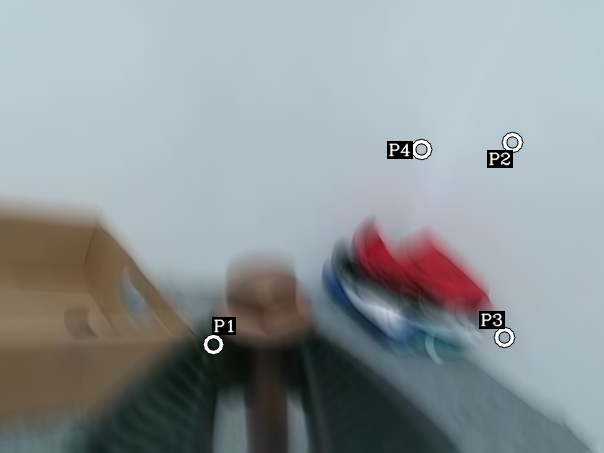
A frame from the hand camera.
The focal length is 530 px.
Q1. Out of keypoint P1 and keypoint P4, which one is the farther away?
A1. keypoint P4

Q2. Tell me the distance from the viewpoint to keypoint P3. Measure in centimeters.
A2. around 71.7 cm

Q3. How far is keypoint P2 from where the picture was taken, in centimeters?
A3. around 72.9 cm

